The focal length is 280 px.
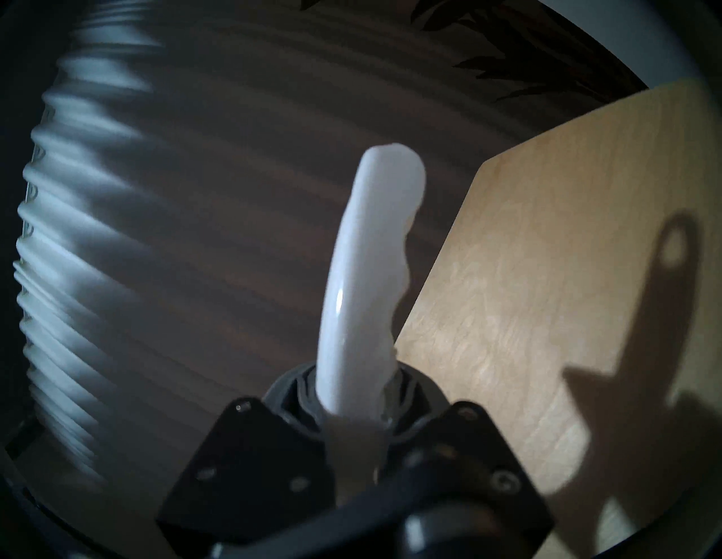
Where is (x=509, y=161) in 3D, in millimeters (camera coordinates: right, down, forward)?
(166, -125, 279)

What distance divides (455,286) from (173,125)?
47.68 inches

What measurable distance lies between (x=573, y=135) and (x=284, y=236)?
37.73 inches

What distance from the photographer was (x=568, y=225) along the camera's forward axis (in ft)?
0.519

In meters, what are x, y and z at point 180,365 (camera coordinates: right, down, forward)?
(-0.819, 0.409, 1.188)

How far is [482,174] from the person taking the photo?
1.145 feet

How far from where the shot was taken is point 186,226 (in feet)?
3.470

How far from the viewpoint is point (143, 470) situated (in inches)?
54.20

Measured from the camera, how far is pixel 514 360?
16.3cm

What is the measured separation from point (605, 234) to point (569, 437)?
10.3 centimetres

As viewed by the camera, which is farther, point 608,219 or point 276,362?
point 276,362

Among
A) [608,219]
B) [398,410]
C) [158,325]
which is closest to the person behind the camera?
[398,410]

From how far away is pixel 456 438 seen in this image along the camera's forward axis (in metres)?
0.068

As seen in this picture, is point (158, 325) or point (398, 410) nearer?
point (398, 410)

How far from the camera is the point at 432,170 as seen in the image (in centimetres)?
92.4

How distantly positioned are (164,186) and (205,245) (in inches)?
11.62

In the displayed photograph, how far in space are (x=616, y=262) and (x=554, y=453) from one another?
0.312 feet

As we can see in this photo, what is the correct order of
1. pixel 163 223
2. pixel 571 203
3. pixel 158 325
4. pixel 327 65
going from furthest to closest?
pixel 158 325 > pixel 163 223 > pixel 327 65 > pixel 571 203

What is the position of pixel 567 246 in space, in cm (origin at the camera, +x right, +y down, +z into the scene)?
(12.8, -1.9, 15.3)

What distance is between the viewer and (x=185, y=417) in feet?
4.058

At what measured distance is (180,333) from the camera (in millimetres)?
1165

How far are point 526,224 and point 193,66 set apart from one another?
1269mm

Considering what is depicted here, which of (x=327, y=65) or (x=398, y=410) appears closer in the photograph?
(x=398, y=410)
